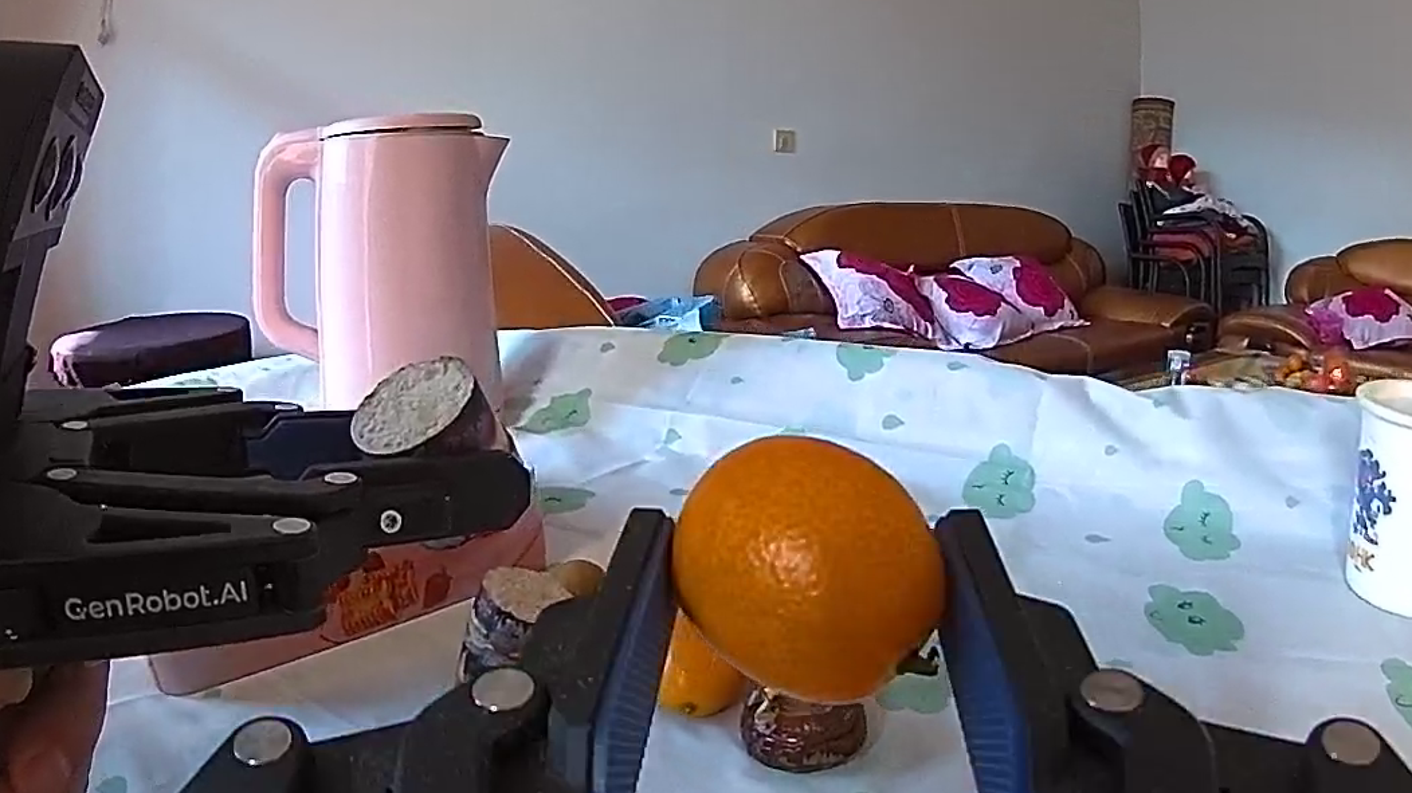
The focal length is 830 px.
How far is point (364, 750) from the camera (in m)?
0.070
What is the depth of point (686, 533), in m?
0.111
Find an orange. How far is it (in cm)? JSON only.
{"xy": [807, 566], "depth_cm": 10.1}
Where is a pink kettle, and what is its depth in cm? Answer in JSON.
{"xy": [404, 234], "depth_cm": 50.8}
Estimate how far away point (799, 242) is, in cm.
301.1
